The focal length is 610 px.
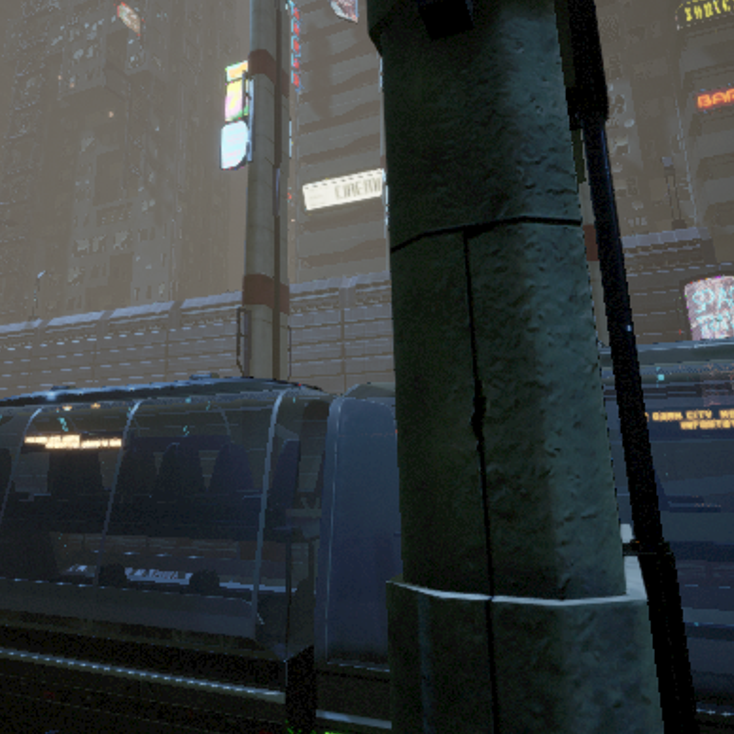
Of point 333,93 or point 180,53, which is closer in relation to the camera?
point 333,93

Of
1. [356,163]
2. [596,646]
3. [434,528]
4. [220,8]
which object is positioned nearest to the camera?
[596,646]

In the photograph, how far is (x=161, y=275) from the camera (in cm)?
5666

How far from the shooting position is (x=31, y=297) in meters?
60.8

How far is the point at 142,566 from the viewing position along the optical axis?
10114 mm

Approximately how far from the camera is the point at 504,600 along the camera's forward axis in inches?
70.0

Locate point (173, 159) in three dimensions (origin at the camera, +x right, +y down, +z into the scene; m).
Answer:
(-19.57, -21.01, 58.03)

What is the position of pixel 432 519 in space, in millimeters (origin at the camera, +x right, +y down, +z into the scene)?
(196, 456, 1946)

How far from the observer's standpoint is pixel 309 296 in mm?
34894

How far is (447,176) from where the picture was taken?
6.67 ft

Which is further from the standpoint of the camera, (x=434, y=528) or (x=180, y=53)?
(x=180, y=53)

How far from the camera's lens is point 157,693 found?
6.86 m

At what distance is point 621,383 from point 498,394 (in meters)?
1.06

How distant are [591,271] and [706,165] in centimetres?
2730

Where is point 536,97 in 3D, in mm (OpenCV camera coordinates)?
(575, -927, 2004)

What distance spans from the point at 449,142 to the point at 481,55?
1.10ft

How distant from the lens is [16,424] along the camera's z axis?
41.7 m

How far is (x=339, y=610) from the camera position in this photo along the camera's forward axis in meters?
6.58

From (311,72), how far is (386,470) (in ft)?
165

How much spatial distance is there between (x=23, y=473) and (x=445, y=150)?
150 ft

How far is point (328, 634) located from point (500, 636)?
4.96 metres

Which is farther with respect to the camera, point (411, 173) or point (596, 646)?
point (411, 173)

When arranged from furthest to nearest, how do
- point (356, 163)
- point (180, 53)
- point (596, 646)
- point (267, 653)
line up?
point (180, 53)
point (356, 163)
point (267, 653)
point (596, 646)
